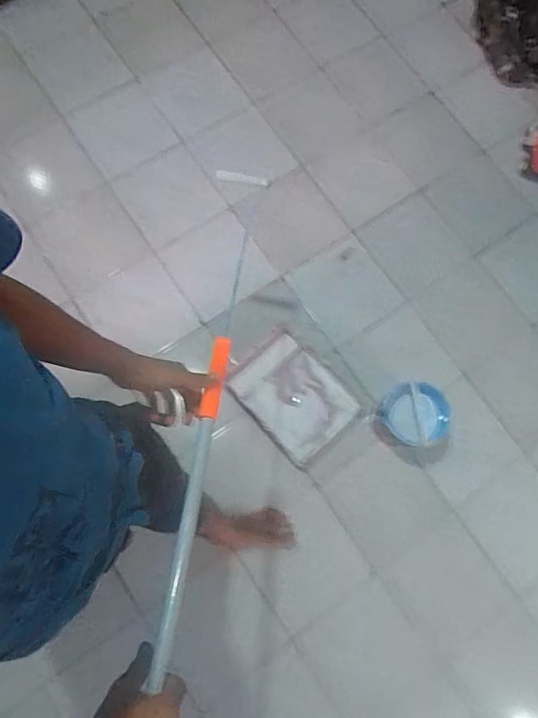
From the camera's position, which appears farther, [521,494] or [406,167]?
[406,167]

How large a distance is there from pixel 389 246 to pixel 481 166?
1.693 feet

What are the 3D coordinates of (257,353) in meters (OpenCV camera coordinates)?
(-0.036, -0.018, 1.597)

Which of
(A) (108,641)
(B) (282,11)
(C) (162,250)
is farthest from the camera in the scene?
(B) (282,11)

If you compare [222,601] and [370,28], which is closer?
[222,601]

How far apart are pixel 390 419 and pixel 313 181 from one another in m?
0.915

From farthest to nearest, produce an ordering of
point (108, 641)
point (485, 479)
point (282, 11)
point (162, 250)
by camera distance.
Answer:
point (282, 11), point (162, 250), point (485, 479), point (108, 641)

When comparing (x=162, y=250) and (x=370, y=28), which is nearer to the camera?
(x=162, y=250)

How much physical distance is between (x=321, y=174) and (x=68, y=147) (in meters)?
0.921

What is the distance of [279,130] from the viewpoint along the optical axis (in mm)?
2013

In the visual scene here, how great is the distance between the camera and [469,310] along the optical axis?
1708 mm

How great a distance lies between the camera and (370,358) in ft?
5.410

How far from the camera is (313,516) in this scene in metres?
1.515

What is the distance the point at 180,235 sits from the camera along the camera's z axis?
178.7 cm

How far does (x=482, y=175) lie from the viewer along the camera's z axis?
1.868 meters

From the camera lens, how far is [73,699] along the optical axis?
4.308 ft

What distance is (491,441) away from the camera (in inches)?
61.44

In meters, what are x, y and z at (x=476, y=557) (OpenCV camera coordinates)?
(0.606, 0.579, 1.491)

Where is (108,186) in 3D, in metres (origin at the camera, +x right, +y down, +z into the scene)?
(-0.577, -0.620, 1.836)

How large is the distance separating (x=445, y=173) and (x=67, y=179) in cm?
136.2

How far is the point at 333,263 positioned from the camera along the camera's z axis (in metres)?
1.733

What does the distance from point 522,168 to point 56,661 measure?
7.110 ft

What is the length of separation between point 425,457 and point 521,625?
0.527 meters
